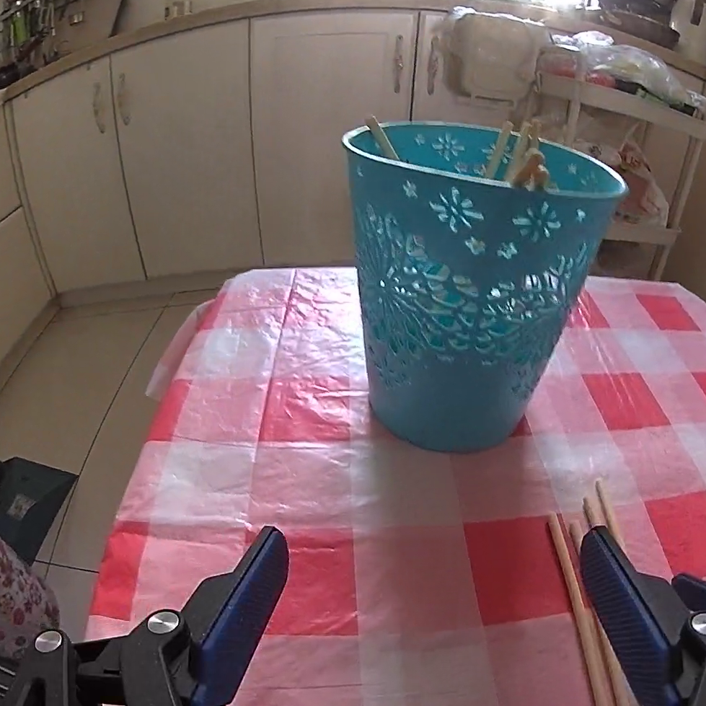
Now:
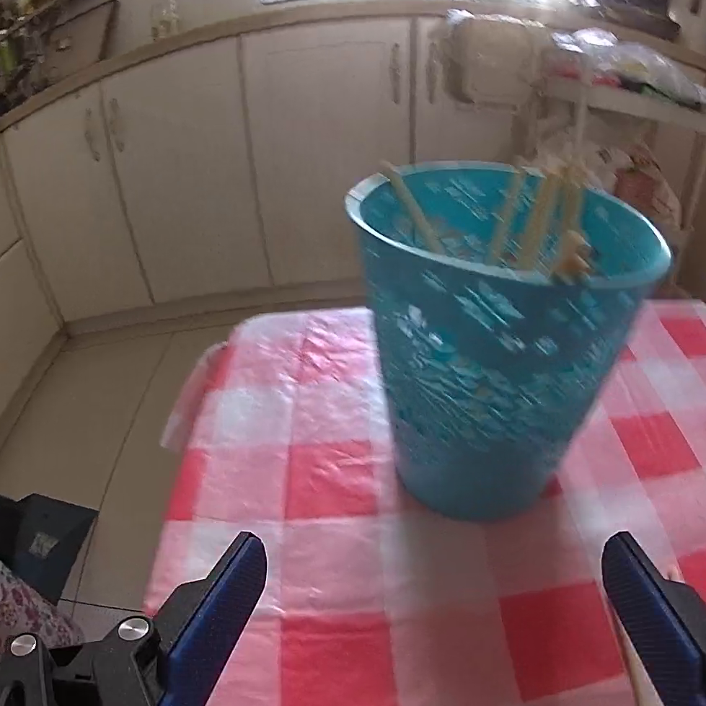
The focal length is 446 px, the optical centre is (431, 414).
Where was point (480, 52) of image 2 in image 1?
[479, 46]
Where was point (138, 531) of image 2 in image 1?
[116, 495]
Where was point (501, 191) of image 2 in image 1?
[484, 151]
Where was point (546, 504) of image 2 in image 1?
[515, 442]
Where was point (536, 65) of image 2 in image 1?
[534, 63]
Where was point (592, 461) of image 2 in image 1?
[561, 409]
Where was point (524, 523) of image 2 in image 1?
[492, 457]
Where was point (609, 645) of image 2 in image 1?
[574, 579]
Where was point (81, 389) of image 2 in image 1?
[69, 358]
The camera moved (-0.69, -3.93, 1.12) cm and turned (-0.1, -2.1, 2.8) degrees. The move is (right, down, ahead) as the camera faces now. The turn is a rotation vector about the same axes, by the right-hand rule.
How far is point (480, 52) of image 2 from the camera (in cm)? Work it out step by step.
Same point in image 1: (479, 46)
Lens distortion: too large to triangulate
Depth: about 62.1 cm
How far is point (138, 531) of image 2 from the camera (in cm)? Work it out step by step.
Same point in image 1: (116, 495)
Lens distortion: too large to triangulate
Depth: about 67.2 cm
